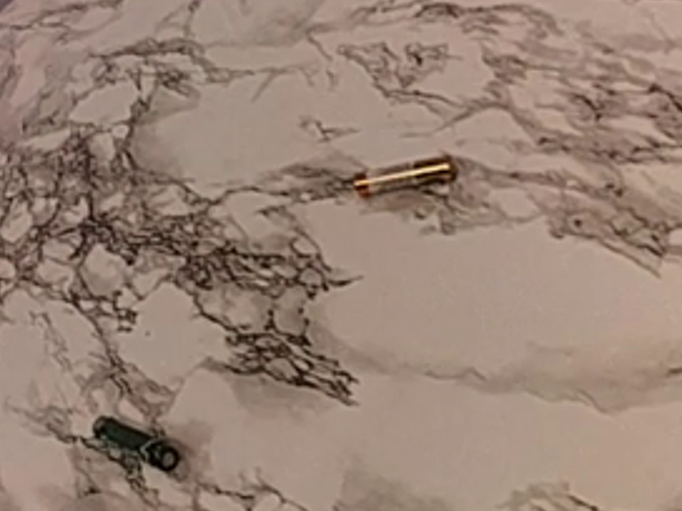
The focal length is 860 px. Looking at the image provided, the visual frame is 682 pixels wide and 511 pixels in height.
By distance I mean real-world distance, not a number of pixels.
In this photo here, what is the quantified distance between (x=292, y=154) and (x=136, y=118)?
0.127 meters

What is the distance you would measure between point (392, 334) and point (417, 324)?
0.41 inches

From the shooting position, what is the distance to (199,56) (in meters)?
0.510

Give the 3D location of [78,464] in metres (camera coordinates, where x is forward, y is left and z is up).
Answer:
(0.342, 0.109, -0.087)

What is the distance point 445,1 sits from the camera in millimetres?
451

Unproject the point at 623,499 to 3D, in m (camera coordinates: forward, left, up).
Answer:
(0.251, -0.088, -0.075)

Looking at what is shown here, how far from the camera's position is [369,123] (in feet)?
1.339

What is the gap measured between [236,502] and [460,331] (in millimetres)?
103

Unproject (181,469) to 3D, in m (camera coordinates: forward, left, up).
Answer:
(0.322, 0.061, -0.082)

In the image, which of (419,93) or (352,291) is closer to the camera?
(352,291)

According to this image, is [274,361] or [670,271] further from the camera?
[274,361]

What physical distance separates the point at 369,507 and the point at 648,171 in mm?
169

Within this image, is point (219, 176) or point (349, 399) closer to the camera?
point (349, 399)

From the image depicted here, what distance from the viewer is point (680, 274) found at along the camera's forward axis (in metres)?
0.294

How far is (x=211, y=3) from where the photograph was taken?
54.9cm

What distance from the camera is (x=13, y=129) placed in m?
0.548

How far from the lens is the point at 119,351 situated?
14.82 inches

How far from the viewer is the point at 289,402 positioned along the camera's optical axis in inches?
12.73

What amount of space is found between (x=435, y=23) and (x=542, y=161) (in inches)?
4.90

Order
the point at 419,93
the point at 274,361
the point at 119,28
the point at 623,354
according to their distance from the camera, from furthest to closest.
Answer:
1. the point at 119,28
2. the point at 419,93
3. the point at 274,361
4. the point at 623,354

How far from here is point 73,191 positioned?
0.469 meters

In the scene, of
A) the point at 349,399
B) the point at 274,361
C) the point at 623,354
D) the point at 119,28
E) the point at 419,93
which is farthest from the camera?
the point at 119,28

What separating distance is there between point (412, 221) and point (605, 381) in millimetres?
113
